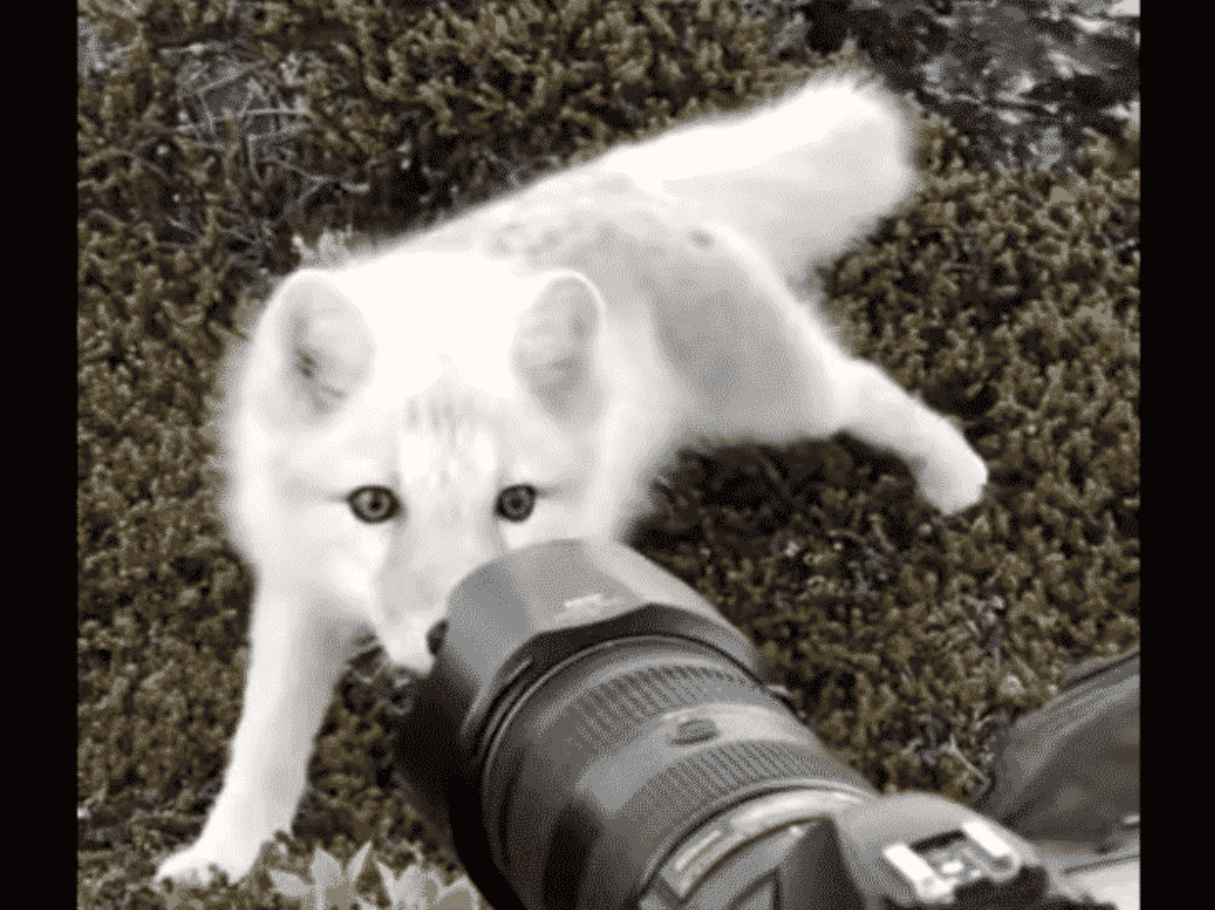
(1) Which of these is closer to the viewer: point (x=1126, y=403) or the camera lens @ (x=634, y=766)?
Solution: camera lens @ (x=634, y=766)
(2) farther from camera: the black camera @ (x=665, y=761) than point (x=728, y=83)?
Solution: no
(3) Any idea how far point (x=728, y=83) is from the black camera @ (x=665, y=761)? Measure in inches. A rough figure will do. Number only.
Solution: 13
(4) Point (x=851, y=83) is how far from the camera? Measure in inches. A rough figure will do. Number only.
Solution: 30
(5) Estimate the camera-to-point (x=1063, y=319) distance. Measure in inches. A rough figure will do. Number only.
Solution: 30
